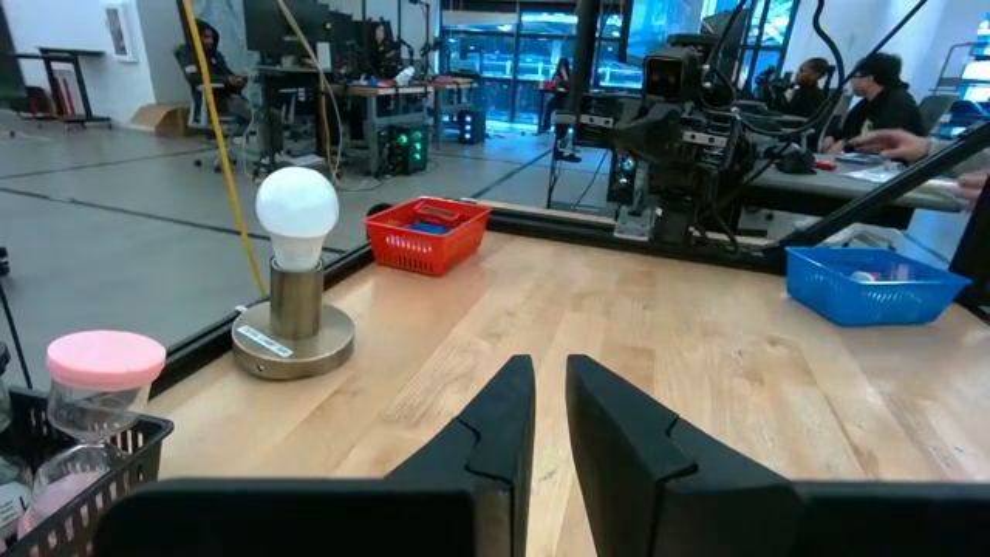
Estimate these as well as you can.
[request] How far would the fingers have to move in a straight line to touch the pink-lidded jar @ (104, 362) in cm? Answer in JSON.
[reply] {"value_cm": 21.4}
